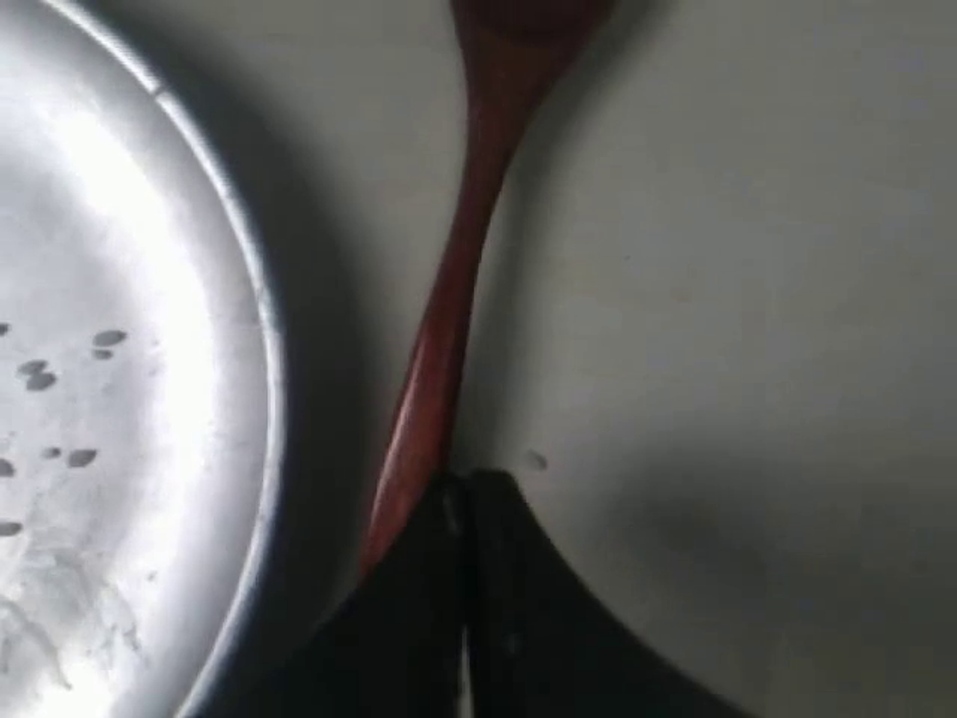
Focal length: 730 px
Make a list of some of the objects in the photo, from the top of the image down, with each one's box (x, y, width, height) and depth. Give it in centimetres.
- silver metal plate: [0, 0, 283, 718]; 15.1 cm
- red wooden spoon: [362, 0, 253, 571]; 15.8 cm

